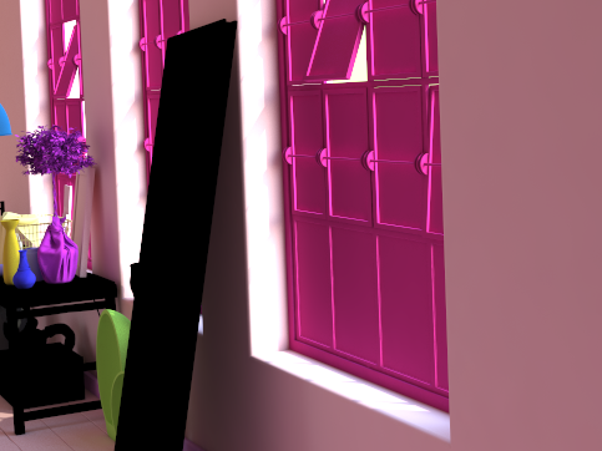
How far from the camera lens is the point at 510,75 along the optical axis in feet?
10.8

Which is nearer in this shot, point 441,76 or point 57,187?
point 441,76

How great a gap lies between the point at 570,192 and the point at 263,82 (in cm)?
214

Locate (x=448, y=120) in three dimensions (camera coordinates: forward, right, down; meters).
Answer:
(3.57, 0.47, -0.34)

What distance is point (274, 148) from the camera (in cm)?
503

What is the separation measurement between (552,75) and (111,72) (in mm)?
3833

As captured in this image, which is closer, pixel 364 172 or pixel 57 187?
pixel 364 172

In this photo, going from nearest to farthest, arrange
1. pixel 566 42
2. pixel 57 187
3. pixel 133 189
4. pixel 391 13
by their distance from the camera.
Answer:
pixel 566 42
pixel 391 13
pixel 133 189
pixel 57 187

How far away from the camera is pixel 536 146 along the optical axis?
3.21 m

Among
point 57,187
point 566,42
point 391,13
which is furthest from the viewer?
point 57,187

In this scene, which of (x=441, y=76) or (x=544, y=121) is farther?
(x=441, y=76)

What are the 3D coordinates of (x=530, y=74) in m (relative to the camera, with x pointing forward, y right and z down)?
(3.20, 0.66, -0.44)

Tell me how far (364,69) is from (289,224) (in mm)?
7096

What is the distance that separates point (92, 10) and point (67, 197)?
6.16 ft

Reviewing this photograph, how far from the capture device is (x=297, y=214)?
16.4 feet

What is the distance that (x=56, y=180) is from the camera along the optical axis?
27.5 ft

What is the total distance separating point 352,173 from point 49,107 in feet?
14.5

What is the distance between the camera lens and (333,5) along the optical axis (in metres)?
4.59

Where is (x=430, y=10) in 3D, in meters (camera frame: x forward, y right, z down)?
(3.96, 0.47, -0.77)

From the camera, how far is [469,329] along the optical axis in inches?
141

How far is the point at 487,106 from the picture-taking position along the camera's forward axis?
133 inches

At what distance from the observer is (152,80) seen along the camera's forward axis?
21.1 feet

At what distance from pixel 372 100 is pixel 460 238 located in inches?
37.8
